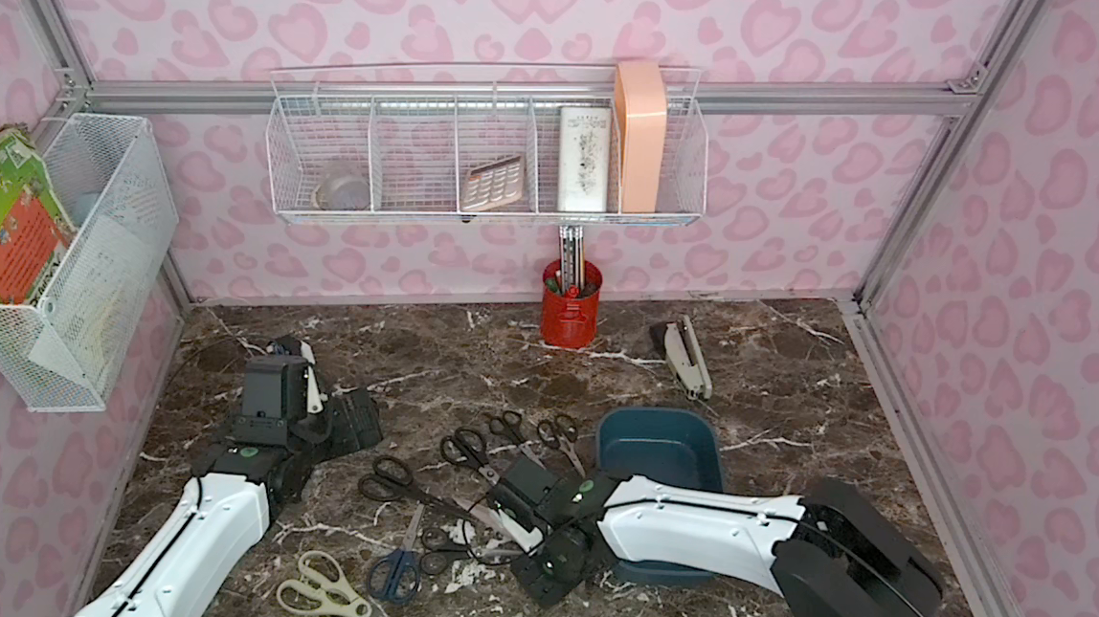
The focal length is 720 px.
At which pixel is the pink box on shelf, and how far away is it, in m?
(640, 82), 0.843 m
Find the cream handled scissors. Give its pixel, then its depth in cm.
(324, 591), 90.2 cm
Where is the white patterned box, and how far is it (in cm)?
(584, 133), 94.0 cm
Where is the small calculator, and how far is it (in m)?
(501, 184), 0.952 m
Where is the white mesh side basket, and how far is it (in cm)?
(71, 349), 74.2 cm
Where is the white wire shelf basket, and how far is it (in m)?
(553, 143), 0.957 m
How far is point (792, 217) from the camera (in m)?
1.15
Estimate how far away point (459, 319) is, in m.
1.21
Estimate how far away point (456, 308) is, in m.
1.24
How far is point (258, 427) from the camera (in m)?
0.68
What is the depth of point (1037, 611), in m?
0.91
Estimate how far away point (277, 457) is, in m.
0.63
